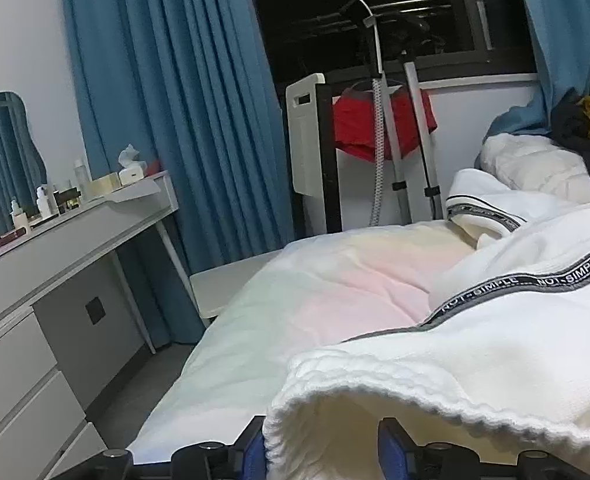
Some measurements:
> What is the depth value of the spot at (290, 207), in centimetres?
166.0 cm
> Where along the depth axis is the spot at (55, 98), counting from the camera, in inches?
66.7 in
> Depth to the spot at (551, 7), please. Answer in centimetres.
117.1 cm
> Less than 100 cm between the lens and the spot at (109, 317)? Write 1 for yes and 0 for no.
0
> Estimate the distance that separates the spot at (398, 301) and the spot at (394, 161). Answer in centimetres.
116.0 cm
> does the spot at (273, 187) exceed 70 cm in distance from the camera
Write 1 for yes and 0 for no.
1
